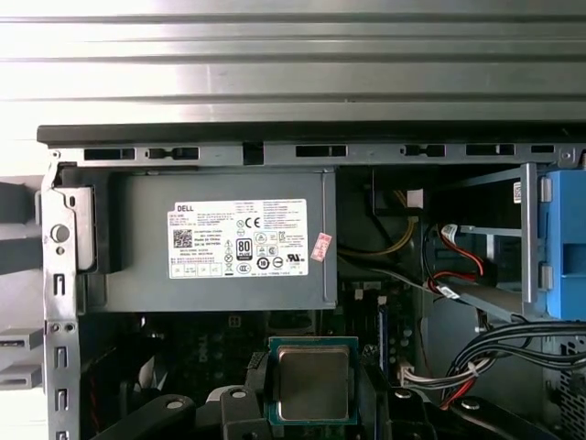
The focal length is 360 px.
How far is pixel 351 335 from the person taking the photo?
34.2cm

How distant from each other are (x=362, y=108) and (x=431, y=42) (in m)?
0.097

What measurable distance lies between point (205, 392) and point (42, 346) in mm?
166

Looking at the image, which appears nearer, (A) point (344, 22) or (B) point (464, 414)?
(B) point (464, 414)

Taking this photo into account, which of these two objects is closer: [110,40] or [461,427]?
[461,427]

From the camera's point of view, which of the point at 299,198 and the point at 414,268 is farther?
the point at 414,268

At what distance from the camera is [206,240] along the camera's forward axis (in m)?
0.202

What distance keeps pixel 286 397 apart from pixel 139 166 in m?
0.135

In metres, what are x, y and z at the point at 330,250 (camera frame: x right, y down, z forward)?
(0.022, 0.014, 0.203)

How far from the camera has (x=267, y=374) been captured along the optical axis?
0.138m

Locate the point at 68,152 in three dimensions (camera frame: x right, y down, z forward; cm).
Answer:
(-11.8, -3.8, 19.0)

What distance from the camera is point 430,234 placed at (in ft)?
1.139

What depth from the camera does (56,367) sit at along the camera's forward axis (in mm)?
187

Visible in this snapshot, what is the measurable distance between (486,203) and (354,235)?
13.2cm

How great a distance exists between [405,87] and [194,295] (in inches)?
11.38

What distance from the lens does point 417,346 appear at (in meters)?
0.352

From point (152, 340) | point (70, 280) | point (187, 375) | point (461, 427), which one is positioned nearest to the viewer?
point (461, 427)

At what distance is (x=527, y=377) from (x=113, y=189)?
1.381 feet

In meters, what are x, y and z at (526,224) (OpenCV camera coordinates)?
(0.131, 0.000, 0.200)

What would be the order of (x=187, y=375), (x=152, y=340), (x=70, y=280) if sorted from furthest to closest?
1. (x=187, y=375)
2. (x=152, y=340)
3. (x=70, y=280)

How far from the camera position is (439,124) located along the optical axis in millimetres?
191

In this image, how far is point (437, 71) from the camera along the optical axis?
36.0cm

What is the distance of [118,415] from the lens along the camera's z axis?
20.1cm
